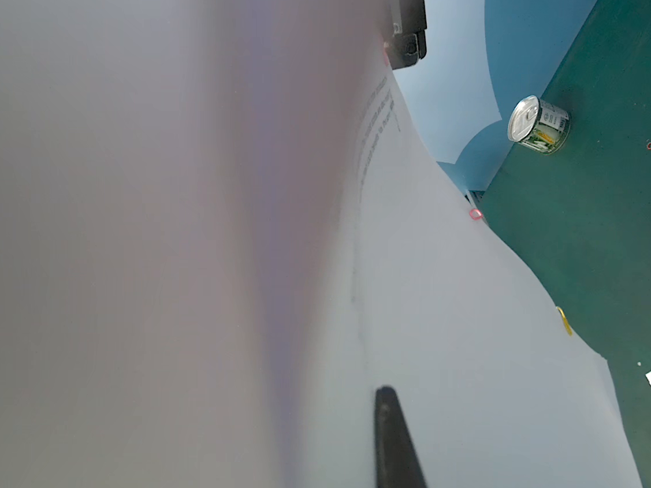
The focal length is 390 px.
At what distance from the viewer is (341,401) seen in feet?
0.276

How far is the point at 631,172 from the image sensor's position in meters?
0.440

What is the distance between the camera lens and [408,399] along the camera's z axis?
0.098 m

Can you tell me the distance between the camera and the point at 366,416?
87 millimetres

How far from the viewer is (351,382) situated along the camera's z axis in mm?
86

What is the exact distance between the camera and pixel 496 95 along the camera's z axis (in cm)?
71.7

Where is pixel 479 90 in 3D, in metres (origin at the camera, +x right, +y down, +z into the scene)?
(0.309, -0.286, 0.721)

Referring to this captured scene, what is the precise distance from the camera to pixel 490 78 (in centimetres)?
70.3

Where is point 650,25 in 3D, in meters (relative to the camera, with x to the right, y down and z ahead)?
(0.441, -0.275, 0.455)

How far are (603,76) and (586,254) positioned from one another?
25.8cm

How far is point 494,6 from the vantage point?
2.061ft

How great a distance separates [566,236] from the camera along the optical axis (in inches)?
20.72

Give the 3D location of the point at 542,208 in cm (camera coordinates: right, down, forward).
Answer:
(35.2, -5.5, 59.3)

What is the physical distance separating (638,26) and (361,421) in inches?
26.09
